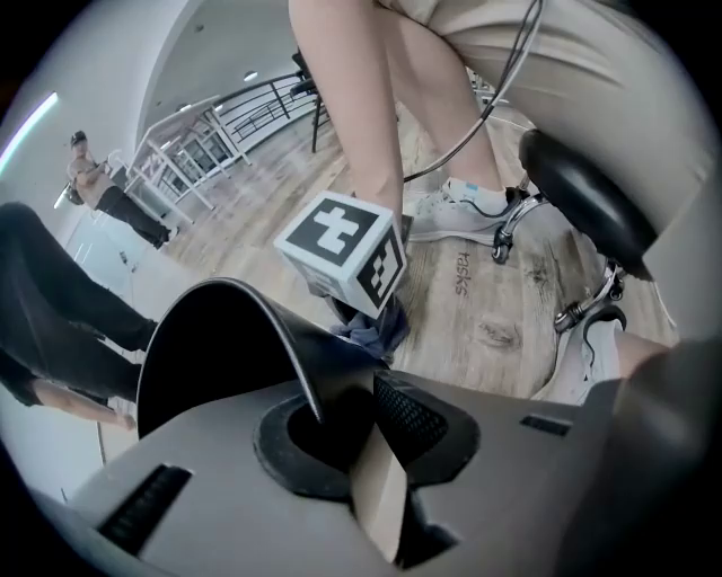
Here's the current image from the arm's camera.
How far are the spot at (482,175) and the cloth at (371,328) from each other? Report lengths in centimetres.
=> ~32.8 cm
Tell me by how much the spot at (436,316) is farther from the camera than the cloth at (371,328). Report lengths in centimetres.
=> ~6.8 cm
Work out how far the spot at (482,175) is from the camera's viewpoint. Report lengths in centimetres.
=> ~23.4 cm
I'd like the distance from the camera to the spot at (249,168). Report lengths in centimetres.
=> ~120.4 cm
